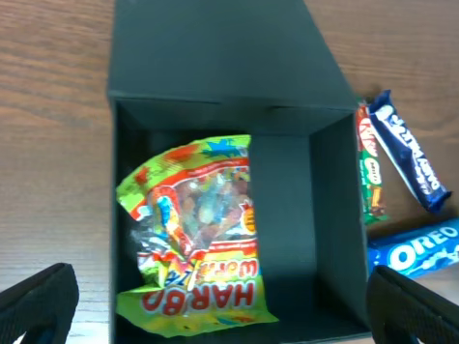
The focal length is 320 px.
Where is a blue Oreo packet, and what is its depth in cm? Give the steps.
Position in the image: (419, 251)
Edges: (430, 226), (443, 268)
Apparent size = sqrt((443 - 430)^2 + (268 - 226)^2) = 44 px
True size: about 4.3 cm
Distance from the camera = focal length * true size / apparent size = 320 * 4.3 / 44 = 31.3 cm
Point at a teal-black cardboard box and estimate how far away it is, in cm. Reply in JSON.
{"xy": [226, 69], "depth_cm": 25.4}
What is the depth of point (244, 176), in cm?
29.1
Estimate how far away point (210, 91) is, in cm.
23.6
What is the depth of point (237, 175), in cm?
28.6
